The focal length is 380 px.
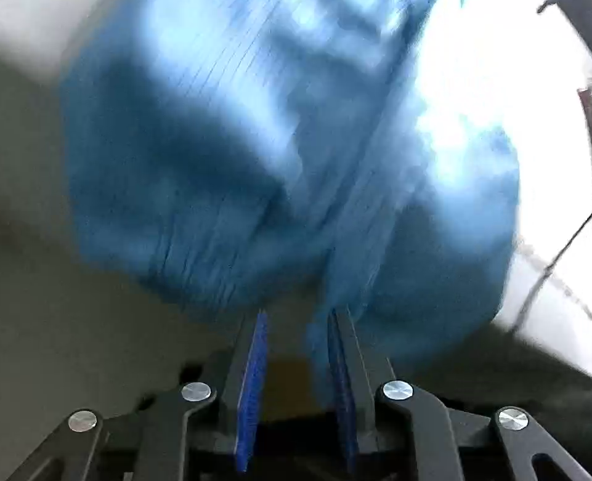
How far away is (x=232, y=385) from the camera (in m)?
0.075

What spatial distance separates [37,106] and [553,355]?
433mm

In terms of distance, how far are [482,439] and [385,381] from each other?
0.082ft

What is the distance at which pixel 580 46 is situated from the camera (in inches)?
25.19

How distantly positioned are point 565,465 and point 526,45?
0.577 m

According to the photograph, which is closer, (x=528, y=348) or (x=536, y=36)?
(x=528, y=348)

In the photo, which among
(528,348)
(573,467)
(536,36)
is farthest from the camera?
(536,36)

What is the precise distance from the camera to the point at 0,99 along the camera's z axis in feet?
0.501

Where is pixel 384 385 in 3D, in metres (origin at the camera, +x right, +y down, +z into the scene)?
(0.019, 0.031, 0.075)

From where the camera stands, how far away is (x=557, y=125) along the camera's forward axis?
1.292 ft

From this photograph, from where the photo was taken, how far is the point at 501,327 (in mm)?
253

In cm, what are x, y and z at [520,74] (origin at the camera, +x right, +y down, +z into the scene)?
(28.0, -20.3, 37.8)

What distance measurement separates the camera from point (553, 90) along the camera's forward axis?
42.8 cm

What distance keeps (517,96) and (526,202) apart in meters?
0.140

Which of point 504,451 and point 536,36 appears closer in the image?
point 504,451

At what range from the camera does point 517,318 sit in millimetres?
263

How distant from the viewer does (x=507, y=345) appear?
0.860 ft
